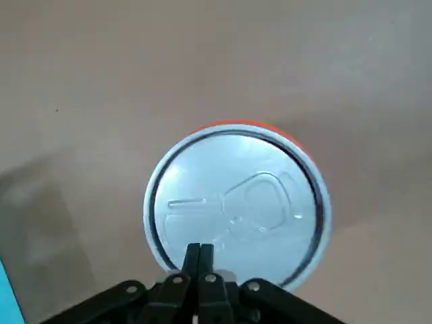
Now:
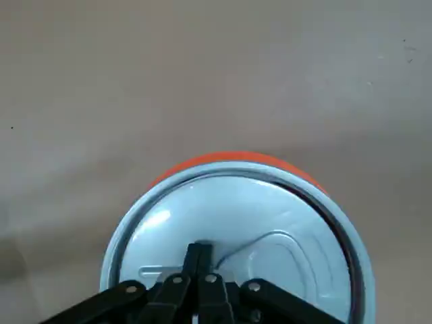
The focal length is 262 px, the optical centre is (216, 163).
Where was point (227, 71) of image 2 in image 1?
[233, 57]
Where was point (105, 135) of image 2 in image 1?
[132, 115]
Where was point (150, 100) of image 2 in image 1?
[168, 84]
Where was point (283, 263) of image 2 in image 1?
[268, 194]
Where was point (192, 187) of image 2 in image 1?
[202, 145]
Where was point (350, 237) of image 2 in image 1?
[313, 174]
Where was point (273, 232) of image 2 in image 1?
[260, 173]
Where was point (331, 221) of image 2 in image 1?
[303, 166]
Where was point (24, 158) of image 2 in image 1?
[67, 136]
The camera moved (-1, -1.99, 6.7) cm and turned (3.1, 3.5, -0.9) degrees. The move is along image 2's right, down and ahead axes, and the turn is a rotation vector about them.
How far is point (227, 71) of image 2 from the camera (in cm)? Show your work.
In image 1: (233, 57)
Lens distortion: small
Corrected for the turn = (233, 57) rotated by (-3.1, -3.5, 0.9) degrees = (218, 74)
Disparity in x = 218 - 227 = -9 px, too small to triangulate
Estimated depth: about 36.0 cm
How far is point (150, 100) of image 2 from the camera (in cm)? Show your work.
In image 1: (168, 84)
Lens distortion: small
Corrected for the turn = (168, 84) rotated by (-3.1, -3.5, 0.9) degrees = (153, 97)
Disparity in x = 153 - 150 = 3 px, too small to triangulate
Estimated depth: about 36.8 cm
